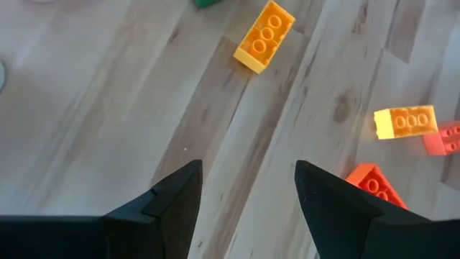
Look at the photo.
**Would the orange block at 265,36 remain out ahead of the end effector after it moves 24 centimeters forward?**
no

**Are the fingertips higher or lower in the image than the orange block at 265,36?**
The fingertips are lower in the image.

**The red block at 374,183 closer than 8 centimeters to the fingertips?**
no

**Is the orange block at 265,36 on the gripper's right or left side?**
Relative to my fingers, the orange block at 265,36 is on my right.

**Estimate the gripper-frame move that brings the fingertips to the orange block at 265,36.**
The fingertips will meet the orange block at 265,36 after a gripper-frame move of 2.3 centimeters to the right, 6.6 centimeters up and 14.9 centimeters forward.

